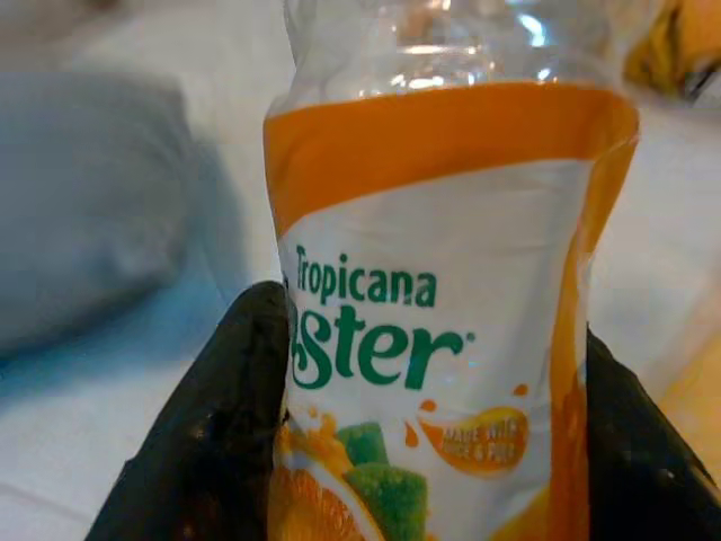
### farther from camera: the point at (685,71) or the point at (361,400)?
point at (685,71)

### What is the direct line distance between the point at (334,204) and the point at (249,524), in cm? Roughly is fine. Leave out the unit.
5

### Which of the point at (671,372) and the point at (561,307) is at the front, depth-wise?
point at (561,307)

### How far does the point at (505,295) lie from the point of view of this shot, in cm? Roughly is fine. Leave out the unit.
6

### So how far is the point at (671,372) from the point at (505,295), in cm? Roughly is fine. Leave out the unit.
16

